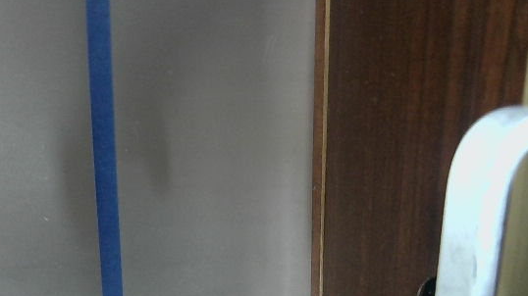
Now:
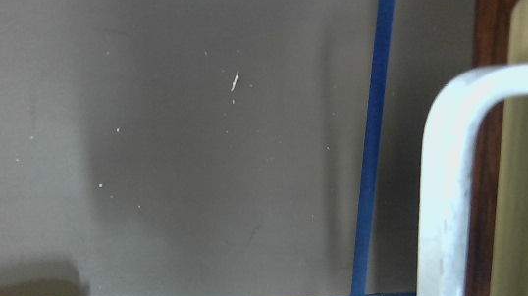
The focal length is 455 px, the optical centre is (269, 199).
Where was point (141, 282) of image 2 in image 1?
out of view
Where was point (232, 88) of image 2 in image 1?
out of view
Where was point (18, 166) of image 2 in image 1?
out of view
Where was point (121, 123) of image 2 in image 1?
out of view
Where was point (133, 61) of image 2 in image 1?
out of view
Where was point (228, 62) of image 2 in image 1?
out of view
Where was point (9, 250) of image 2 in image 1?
out of view
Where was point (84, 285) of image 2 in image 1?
out of view
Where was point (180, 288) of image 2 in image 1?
out of view
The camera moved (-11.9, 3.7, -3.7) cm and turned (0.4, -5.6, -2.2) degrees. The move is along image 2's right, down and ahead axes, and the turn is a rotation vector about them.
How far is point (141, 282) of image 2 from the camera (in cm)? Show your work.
Same point in image 1: out of view, so can't triangulate
Estimated depth: about 25.4 cm
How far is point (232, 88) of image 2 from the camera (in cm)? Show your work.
Same point in image 1: out of view, so can't triangulate
Estimated depth: about 24.1 cm
